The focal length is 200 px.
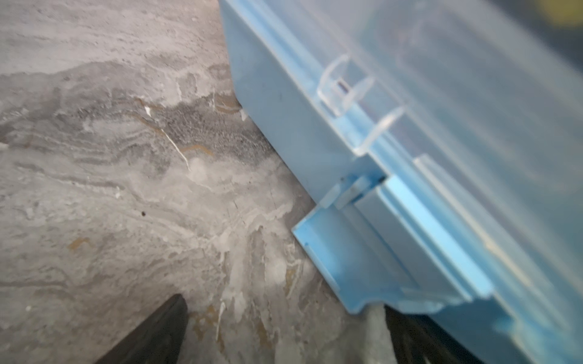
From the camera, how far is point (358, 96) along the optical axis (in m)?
0.055

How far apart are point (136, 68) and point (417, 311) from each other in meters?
0.202

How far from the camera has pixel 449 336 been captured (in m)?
0.065

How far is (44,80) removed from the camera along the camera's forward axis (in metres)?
0.133

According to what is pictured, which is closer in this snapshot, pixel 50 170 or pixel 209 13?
pixel 50 170

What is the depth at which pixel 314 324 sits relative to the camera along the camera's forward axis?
0.104 metres

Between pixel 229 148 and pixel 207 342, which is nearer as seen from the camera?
pixel 207 342

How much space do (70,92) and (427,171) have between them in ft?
0.656

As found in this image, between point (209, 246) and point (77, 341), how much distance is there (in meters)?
0.065

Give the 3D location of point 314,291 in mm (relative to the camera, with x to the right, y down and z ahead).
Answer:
(15, 52, 109)

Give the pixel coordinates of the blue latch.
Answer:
[341,264]

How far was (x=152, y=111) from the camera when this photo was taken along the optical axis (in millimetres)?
134

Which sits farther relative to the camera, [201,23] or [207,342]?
[201,23]

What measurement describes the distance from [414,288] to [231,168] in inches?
4.17

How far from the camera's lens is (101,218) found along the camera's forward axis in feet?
0.359

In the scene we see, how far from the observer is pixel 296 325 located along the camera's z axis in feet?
0.338

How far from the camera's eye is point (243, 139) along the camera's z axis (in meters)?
0.135

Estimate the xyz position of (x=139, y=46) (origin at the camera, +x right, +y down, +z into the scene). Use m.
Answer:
(-0.108, -0.097, 0.151)
